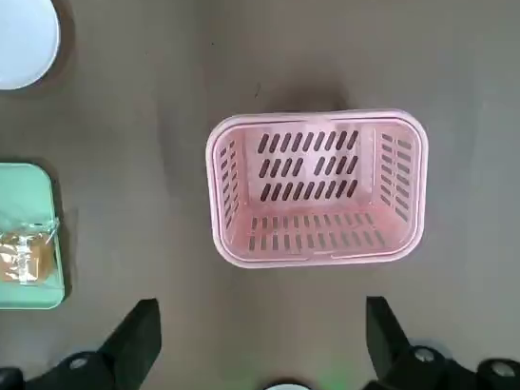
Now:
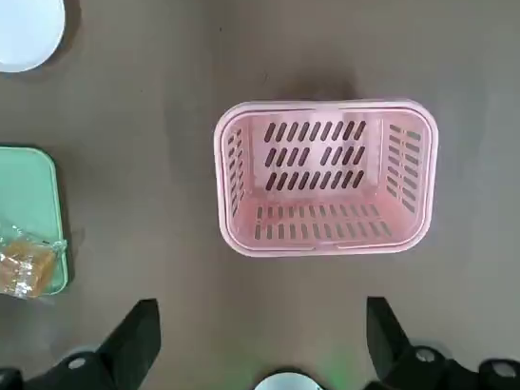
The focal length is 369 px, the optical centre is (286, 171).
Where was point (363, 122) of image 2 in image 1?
[355, 132]
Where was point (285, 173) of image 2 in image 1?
[279, 184]
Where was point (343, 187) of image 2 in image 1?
[337, 197]
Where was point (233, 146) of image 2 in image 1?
[226, 158]
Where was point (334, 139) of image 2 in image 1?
[327, 149]
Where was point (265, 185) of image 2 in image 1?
[260, 195]
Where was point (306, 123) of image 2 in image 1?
[299, 133]
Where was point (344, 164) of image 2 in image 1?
[338, 173]
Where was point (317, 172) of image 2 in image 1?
[312, 182]
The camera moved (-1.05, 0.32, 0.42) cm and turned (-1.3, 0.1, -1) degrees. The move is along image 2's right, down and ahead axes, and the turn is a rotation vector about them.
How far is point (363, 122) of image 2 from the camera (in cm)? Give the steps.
Same point in image 1: (355, 132)
Lens distortion: small
Corrected for the turn = (355, 132) rotated by (1.3, -0.1, 1) degrees = (355, 125)
Parallax in x = 355 - 363 = -8 px, too small to triangulate
Estimated depth: about 59.4 cm
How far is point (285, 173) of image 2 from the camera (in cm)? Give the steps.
Same point in image 1: (279, 184)
Lens distortion: small
Corrected for the turn = (279, 184) rotated by (1.3, -0.1, 1) degrees = (278, 175)
Parallax in x = 278 - 285 = -7 px, too small to triangulate
Estimated depth: about 61.4 cm
